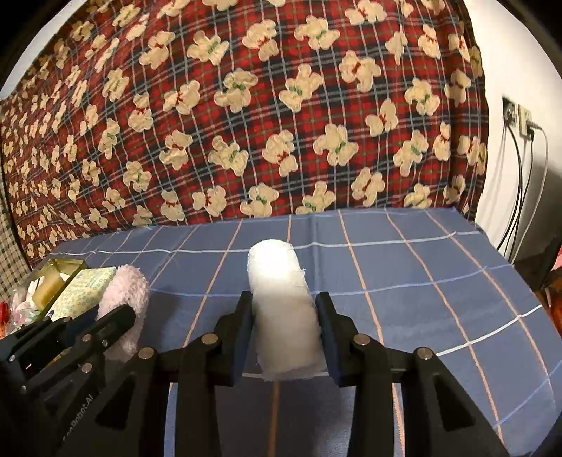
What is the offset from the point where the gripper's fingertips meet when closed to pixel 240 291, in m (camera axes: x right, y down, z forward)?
(-0.050, 0.019, 0.108)

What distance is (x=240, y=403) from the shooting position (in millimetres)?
127

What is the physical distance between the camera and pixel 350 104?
0.945 feet

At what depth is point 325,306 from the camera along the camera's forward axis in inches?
4.01

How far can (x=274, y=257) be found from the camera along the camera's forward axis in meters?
0.125

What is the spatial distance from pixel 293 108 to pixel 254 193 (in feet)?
0.551

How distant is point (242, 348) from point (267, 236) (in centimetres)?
26.2

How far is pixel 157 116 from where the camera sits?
11.32 inches

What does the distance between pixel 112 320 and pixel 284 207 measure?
34.1 cm

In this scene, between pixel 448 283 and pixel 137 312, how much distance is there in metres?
0.312

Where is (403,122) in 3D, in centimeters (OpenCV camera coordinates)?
(21.1, -21.0, 29.4)

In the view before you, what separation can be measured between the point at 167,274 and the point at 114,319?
0.584ft

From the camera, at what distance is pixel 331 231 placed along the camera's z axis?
1.080ft

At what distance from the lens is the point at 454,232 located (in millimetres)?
282

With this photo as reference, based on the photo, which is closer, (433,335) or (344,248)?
(433,335)

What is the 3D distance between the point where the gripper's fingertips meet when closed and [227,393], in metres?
0.093

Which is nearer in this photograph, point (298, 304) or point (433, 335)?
point (298, 304)

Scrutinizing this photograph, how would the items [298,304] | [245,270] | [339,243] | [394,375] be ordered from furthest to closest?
1. [339,243]
2. [245,270]
3. [298,304]
4. [394,375]

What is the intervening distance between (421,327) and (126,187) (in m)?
0.542

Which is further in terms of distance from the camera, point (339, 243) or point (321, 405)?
point (339, 243)

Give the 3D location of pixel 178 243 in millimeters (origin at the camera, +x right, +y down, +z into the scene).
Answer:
(-185, 3, 348)

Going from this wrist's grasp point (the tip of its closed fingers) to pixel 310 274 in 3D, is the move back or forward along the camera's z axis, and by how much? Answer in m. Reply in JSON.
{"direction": "forward", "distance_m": 0.121}

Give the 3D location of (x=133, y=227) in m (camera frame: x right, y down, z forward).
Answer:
(-0.359, -0.034, 0.426)

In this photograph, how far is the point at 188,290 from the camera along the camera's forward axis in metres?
0.243

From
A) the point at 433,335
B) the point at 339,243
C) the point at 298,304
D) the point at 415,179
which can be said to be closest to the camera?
the point at 298,304

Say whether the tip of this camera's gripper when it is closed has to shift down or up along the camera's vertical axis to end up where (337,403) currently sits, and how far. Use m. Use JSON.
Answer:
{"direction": "down", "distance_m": 0.080}

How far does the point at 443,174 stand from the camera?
33.4cm
